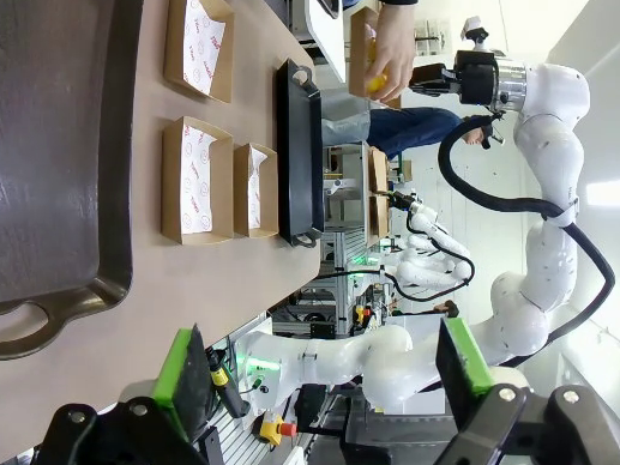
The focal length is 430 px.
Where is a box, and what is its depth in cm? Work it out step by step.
Location: (221, 150)
Edge pixels: (197, 120), (197, 243)
Apparent size = 243 − 120 = 123 px
Physical size ≈ 15.7 cm
Depth = focal length × physical size / apparent size = 430 × 15.7 / 123 = 54.9 cm
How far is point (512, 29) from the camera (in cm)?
437.4
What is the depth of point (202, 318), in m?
0.552
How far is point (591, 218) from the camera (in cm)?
320.9
